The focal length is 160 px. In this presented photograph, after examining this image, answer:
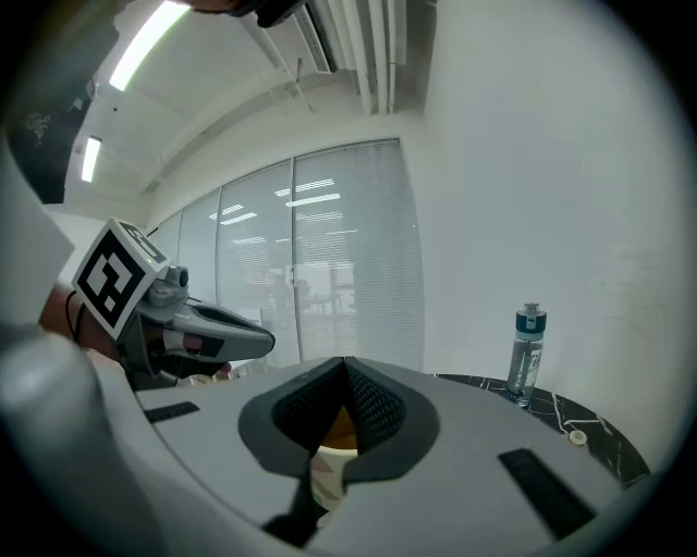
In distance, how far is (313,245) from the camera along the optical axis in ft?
4.72

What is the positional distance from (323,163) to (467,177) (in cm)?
133.4

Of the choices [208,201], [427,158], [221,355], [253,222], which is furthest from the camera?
[208,201]

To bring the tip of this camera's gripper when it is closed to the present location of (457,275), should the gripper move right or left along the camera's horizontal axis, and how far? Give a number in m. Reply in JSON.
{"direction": "right", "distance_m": 0.861}

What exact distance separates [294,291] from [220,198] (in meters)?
1.68

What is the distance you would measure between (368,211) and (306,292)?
89.1cm

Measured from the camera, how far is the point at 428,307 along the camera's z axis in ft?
3.88

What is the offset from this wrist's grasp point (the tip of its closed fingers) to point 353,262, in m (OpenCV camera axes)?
(0.063, -0.172, 1.255)

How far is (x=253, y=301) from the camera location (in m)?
1.57

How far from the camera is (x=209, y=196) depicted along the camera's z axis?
178.8 centimetres

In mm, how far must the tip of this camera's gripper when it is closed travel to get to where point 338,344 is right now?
1383

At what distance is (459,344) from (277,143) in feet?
9.04

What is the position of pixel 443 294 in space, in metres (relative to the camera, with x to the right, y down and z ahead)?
(0.745, 0.133, 1.150)

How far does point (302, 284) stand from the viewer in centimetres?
145.4

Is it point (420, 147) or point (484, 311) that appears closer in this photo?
point (484, 311)

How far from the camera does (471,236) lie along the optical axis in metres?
1.09

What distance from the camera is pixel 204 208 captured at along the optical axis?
1806 mm

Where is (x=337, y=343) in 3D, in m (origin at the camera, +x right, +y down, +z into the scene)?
(-0.084, 0.582, 1.381)

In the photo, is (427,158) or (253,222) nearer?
(427,158)

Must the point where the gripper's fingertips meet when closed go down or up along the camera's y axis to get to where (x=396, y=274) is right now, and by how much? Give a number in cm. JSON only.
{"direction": "up", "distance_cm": 7.1}

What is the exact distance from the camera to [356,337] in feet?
4.42

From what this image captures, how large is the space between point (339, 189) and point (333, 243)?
508mm

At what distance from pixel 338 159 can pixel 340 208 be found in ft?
1.78

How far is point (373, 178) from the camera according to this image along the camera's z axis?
1335 millimetres

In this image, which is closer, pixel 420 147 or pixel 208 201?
pixel 420 147

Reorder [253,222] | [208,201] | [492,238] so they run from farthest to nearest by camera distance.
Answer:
1. [208,201]
2. [253,222]
3. [492,238]

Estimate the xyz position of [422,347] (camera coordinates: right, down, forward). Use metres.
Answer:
(0.618, 0.580, 1.218)
